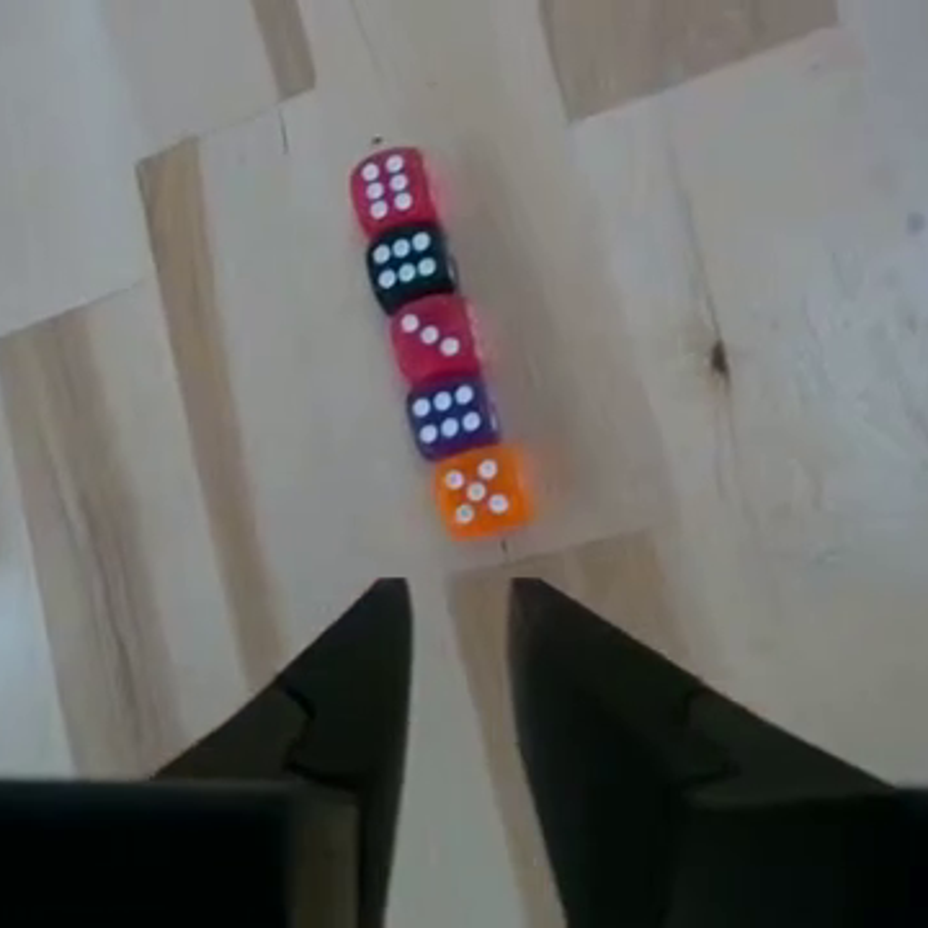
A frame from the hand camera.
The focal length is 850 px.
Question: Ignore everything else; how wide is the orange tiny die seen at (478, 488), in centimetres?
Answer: 1.4

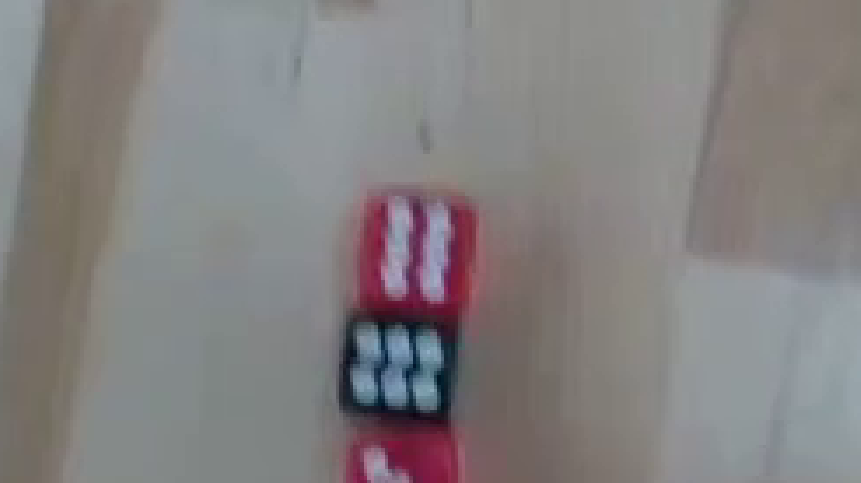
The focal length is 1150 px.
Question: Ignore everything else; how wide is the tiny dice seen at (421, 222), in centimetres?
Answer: 1.4

